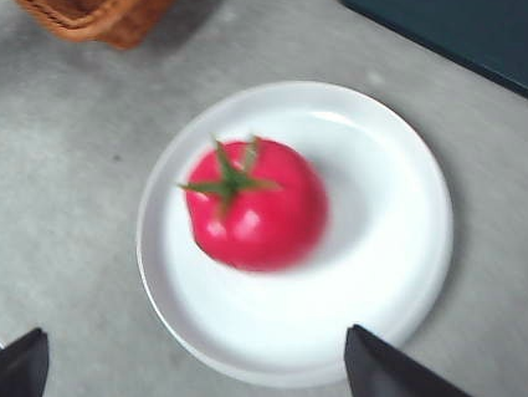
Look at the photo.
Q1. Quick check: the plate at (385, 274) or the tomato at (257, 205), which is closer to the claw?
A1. the tomato

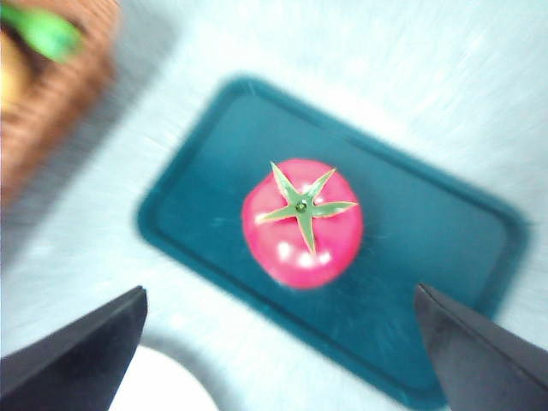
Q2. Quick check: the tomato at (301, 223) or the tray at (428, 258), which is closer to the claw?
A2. the tomato

